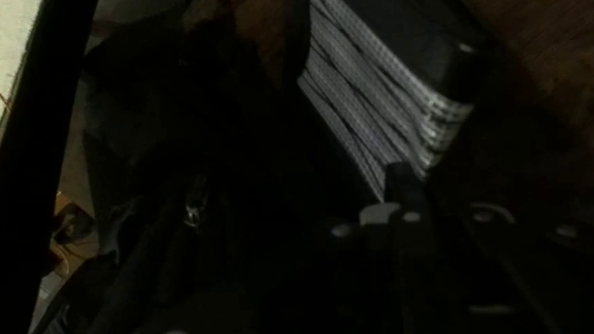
### Give the depth of the spot at (x=557, y=182) relative to the camera. Measure in cm. Leave out the unit.
30.2

### How far is the spot at (x=59, y=237) from where the picture was taken? Measure in cm. Leave out the unit.
243.9

### Distance from camera to the spot at (x=36, y=7) minus distance to the spot at (x=268, y=51): what is it? Measure in cm. Leave out the unit.
123.6

### depth of the spot at (x=274, y=11)
Measure in cm. Leave out the unit.
31.6

### The spot at (x=557, y=182) from the spot at (x=274, y=11), distance? Measure in cm. Leave out the unit.
20.5

